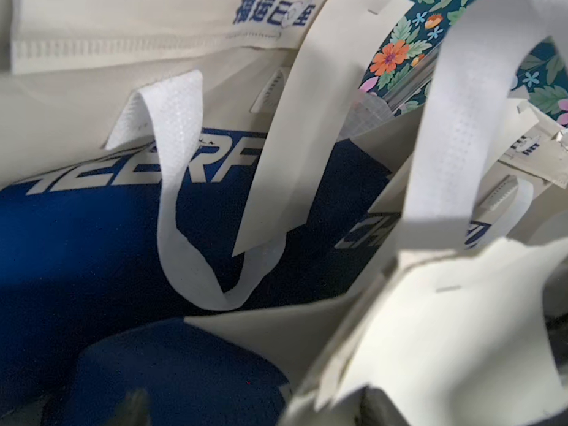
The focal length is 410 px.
1. Depth of the spot at (295, 67) minus depth of the spot at (142, 73)?
~61 millimetres.
2. Depth of the spot at (455, 165) minus depth of the spot at (38, 7)?
~25 millimetres.
3. Depth of the spot at (172, 155) minus depth of the spot at (391, 278)?
~53 millimetres.
4. Guess how far the spot at (58, 8) is from the lens.
~76 millimetres.
